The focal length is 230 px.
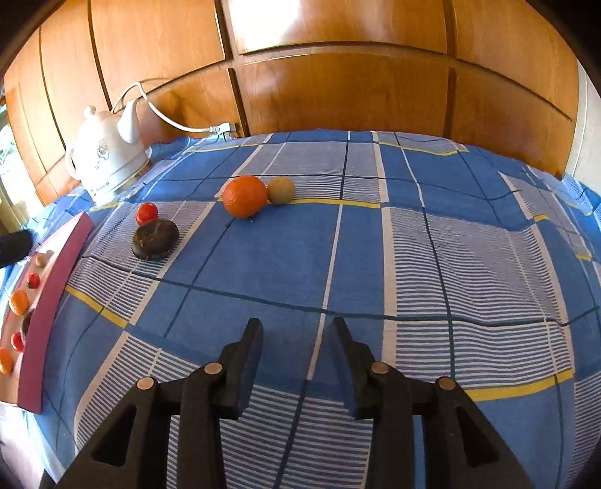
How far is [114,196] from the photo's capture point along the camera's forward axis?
1.032 ft

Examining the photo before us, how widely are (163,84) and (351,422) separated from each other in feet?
1.973

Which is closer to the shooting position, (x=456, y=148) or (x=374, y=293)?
(x=374, y=293)

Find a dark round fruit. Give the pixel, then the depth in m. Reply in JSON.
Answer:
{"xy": [155, 239], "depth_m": 0.168}

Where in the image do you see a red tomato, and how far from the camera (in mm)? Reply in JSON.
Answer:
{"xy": [147, 213], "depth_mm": 206}

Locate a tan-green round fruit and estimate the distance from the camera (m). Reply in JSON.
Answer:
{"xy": [281, 191], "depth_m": 0.201}

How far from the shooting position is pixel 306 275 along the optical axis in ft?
0.500

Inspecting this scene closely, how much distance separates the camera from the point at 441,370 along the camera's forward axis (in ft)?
0.310

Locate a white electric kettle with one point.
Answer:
(107, 158)

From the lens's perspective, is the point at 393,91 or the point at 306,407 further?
the point at 393,91

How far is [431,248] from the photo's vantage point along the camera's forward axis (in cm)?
15.3

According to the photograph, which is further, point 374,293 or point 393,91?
point 393,91

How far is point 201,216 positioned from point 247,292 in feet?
0.365

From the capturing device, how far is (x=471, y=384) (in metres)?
0.084

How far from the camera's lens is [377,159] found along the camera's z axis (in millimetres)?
251

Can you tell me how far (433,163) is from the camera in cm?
24.1

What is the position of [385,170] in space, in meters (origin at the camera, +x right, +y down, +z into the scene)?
(0.101, -0.103, 0.232)

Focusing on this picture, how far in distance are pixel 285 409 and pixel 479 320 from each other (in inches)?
4.93

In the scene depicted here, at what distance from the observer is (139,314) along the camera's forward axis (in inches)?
5.57

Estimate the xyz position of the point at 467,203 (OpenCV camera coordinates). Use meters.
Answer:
(0.176, -0.061, 0.184)

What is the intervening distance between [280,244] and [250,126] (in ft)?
1.125
